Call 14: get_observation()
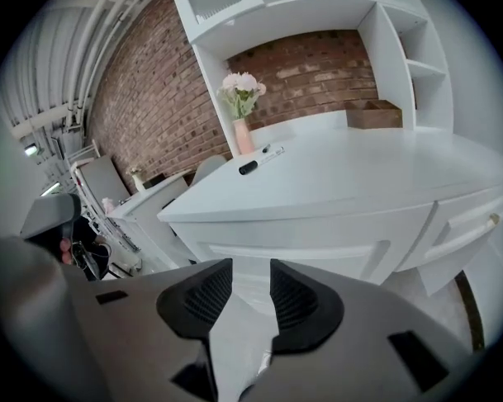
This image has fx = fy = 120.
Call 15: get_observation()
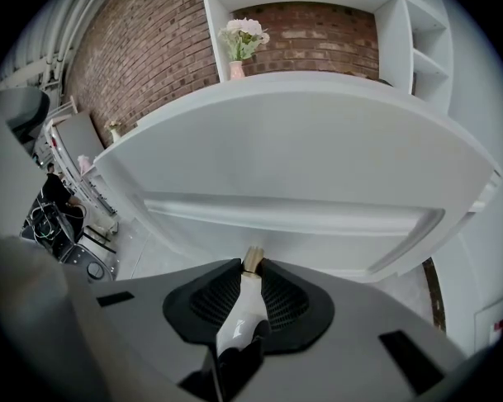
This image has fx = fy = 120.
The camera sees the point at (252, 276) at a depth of 0.100 m.
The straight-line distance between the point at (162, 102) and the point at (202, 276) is 1.167 m.
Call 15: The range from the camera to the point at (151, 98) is 0.639 m.
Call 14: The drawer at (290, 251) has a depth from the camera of 0.151 m.
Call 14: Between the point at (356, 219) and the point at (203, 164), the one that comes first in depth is the point at (356, 219).
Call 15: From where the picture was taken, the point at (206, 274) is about 0.072 m away.
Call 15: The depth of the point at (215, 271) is 0.079 m.
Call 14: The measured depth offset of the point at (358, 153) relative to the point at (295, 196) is 0.045 m.
